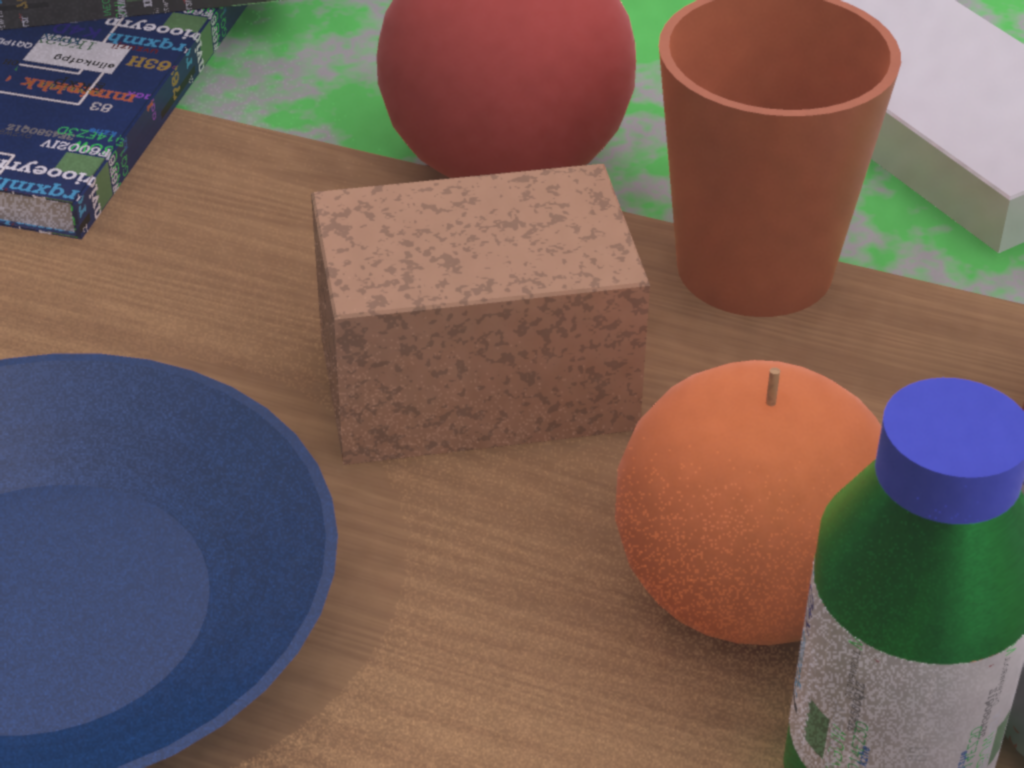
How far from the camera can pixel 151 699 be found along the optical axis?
0.48 m

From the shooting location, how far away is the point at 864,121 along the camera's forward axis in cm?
55.8

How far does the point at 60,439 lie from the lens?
547 millimetres

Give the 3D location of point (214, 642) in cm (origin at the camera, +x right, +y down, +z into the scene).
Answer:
(-7.4, 6.4, 49.6)

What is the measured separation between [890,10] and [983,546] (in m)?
0.34

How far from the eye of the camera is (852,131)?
557 millimetres

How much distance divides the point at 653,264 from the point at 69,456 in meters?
0.19

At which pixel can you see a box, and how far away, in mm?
[479, 312], 527 mm

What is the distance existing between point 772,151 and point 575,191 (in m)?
0.06

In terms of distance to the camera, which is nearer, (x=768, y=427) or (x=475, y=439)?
(x=768, y=427)

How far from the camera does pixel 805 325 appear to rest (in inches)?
23.74

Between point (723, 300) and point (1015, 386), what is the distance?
0.294ft

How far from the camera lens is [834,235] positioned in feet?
1.94

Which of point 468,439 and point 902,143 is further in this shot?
point 902,143

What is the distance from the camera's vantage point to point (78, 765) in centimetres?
45.4

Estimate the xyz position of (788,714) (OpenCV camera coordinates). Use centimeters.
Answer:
(6.8, 8.1, 49.0)

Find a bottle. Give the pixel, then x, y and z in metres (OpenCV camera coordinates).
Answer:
(918, 592), at (0.083, 0.043, 0.407)

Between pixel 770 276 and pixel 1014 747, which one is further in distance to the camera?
pixel 770 276

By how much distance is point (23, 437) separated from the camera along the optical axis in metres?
0.55
